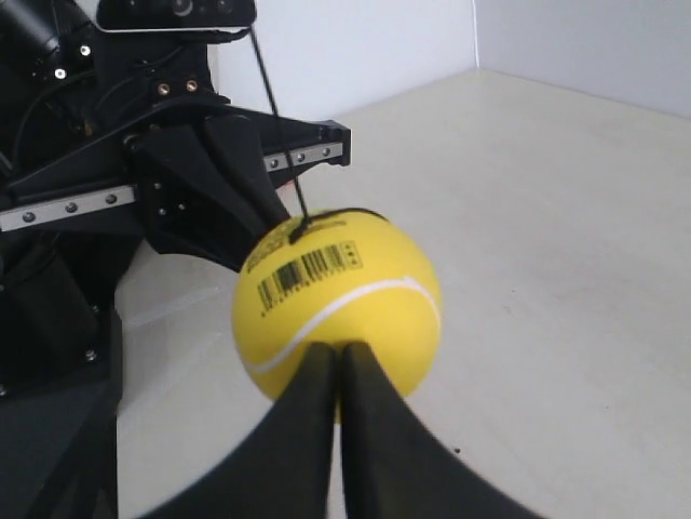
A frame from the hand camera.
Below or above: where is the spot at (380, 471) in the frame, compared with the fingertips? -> below
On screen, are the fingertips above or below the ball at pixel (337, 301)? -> below
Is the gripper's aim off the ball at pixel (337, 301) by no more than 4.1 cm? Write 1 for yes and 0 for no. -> 1
